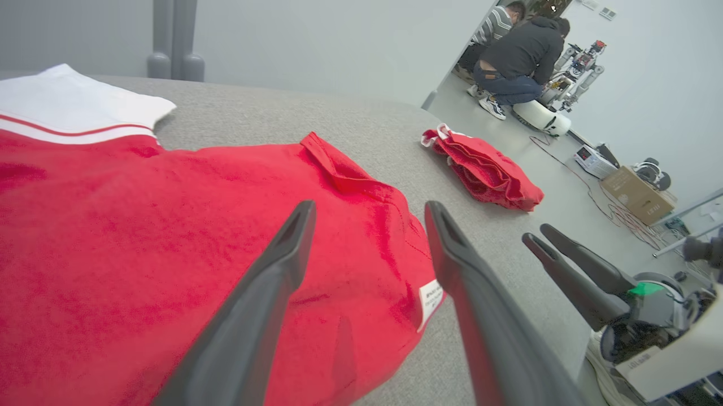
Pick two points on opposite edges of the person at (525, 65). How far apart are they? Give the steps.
Real size ≈ 52.6 cm
Edge pixels: (504, 36), (542, 89)
Apparent size = √((542 − 504)² + (89 − 36)²) = 65 px
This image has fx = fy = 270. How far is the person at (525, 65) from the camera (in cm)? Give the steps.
Depth = focal length × real size / apparent size = 270 × 52.6 / 65 = 218.5 cm
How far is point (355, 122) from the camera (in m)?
0.386
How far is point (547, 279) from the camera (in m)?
0.345
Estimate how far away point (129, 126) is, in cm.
20.1
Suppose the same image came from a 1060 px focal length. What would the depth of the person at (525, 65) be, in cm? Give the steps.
Depth = focal length × real size / apparent size = 1060 × 52.6 / 65 = 857.8 cm
